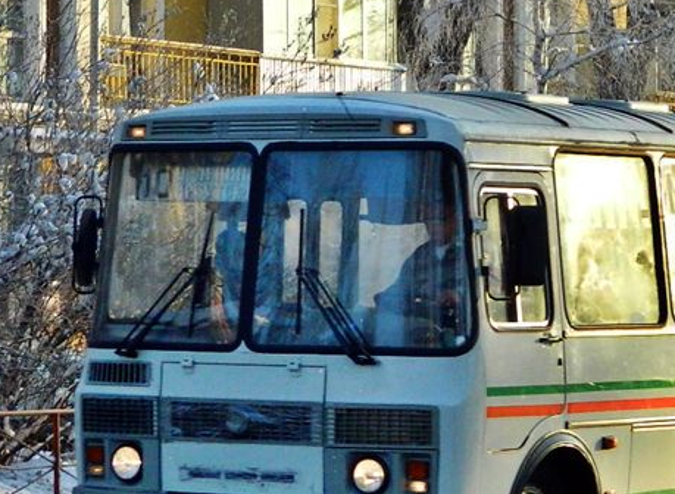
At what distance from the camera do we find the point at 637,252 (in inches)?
606

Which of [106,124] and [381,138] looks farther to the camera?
[106,124]

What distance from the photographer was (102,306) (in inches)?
581

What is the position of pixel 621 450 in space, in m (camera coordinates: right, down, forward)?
(1.59, 1.14, 14.99)

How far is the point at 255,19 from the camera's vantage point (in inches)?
1417

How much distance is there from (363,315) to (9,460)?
6.26m

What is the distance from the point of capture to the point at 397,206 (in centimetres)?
1397

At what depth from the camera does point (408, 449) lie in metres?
13.6

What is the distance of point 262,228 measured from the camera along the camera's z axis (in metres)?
14.2

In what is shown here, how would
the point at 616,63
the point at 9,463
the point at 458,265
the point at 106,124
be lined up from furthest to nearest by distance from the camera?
the point at 616,63 > the point at 106,124 > the point at 9,463 > the point at 458,265

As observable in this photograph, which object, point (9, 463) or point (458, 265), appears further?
point (9, 463)

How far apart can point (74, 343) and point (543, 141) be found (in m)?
8.13

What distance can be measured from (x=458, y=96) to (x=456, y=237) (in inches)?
53.4

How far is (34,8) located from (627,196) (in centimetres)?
1675

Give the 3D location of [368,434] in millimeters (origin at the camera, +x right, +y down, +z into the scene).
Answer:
(158, 957, 13696)

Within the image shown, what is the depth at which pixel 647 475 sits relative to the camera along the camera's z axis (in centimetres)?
1523

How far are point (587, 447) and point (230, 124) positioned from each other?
8.63 feet

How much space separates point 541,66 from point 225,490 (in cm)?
1652

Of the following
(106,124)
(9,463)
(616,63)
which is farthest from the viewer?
(616,63)

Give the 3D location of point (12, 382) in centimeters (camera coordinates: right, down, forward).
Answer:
(-259, 108, 2146)

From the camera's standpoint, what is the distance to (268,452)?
14.0 metres

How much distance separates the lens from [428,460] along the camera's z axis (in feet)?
44.6
